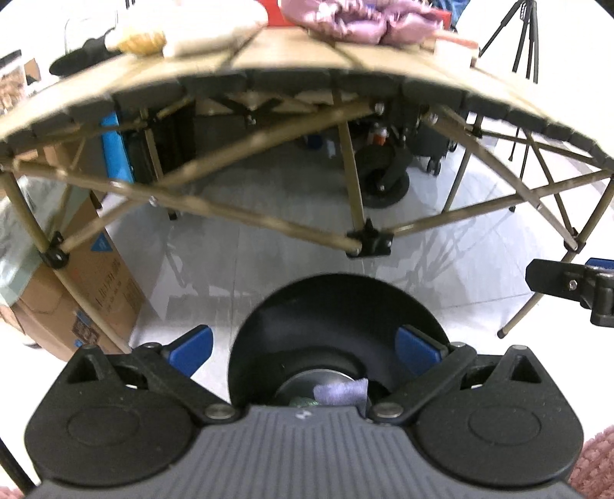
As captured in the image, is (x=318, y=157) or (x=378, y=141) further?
(x=318, y=157)

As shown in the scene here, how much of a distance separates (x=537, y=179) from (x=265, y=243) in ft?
4.63

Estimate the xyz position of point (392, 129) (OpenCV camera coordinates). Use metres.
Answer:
(0.255, -0.370, 0.748)

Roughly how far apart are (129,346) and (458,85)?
62.7 centimetres

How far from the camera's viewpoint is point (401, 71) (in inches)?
3.98

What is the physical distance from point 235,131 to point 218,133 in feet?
0.24

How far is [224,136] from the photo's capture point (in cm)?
112.9

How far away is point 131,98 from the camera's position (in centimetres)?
9.3

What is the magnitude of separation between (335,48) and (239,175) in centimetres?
83.2

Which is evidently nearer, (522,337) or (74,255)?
(74,255)

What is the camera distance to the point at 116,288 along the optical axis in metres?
0.47

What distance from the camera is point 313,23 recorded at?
15.8cm

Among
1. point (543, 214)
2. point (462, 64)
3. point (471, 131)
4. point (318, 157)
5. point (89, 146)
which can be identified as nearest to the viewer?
point (462, 64)

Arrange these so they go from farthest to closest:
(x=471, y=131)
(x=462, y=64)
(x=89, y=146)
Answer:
1. (x=89, y=146)
2. (x=471, y=131)
3. (x=462, y=64)

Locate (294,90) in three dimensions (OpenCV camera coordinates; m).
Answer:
(-0.004, -0.067, 0.101)

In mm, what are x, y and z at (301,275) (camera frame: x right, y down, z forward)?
(-9, 40, 660)

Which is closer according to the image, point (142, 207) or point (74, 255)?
point (74, 255)

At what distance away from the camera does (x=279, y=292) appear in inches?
11.54

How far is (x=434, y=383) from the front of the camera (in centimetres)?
6.9

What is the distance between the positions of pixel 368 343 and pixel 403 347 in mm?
275

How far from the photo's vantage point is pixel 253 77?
0.10 m

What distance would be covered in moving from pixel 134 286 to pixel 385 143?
74.0cm

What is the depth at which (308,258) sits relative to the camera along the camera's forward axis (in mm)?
696
